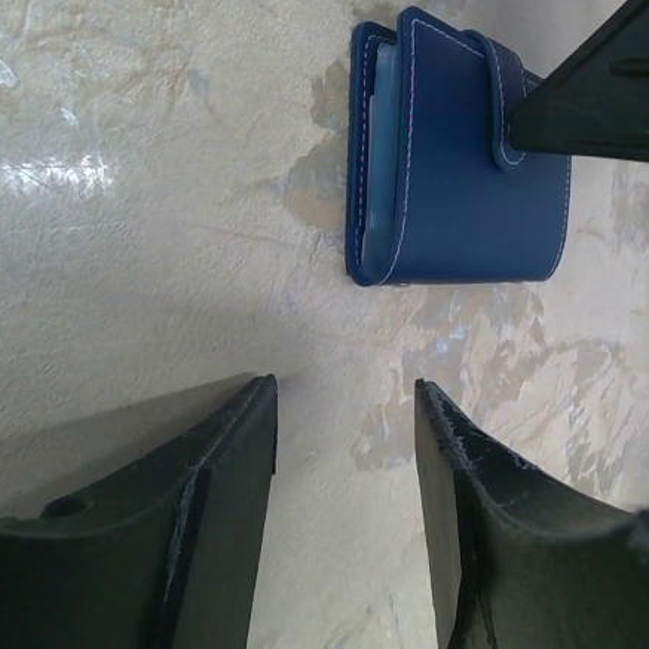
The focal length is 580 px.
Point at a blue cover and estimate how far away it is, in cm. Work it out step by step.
Location: (481, 207)
Opposite edges: (456, 281), (463, 33)
Apparent span = √((463 − 456)² + (281 − 33)²) = 248 px
Physical span ≈ 7.5 cm
Distance from the camera = focal length × physical span / apparent span = 580 × 7.5 / 248 = 17.5 cm
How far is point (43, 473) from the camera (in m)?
0.114
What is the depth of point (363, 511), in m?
0.186
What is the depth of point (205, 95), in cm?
13.2
